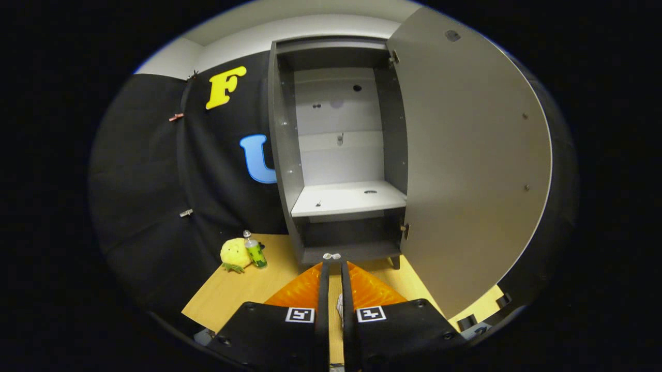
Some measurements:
How far back from the lens is the shoe cabinet at column 338, row 154? Reply in plain English. Answer: Approximately 0.664 m.
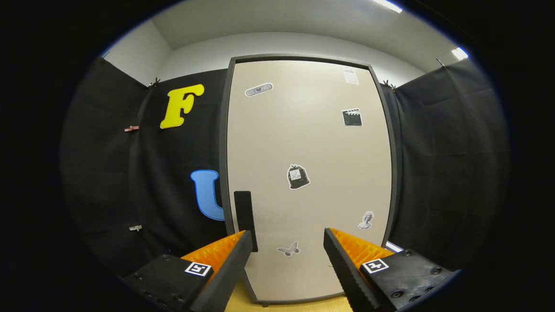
How far back from the lens is the tall shoe cabinet at column 312, row 145? Reply in plain English. Answer: Approximately 0.282 m.
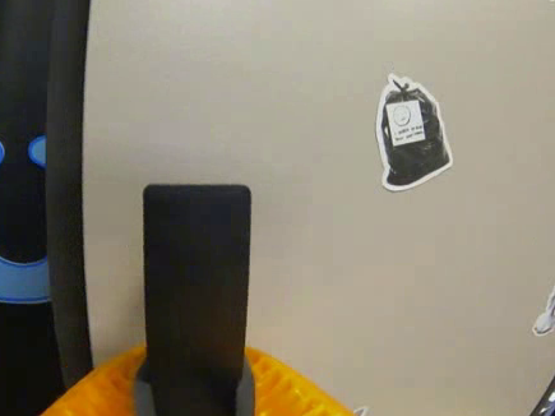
How far back from the lens is the dark door handle at column 197, row 294? Reply in plain English. Answer: Approximately 0.110 m.
